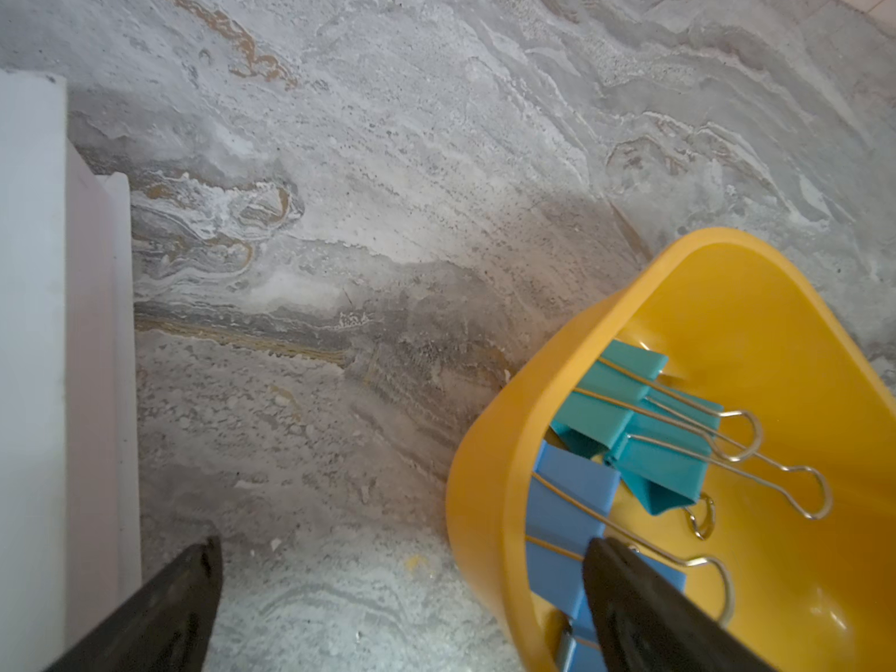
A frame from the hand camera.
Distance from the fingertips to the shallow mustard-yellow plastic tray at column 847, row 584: 224 mm.
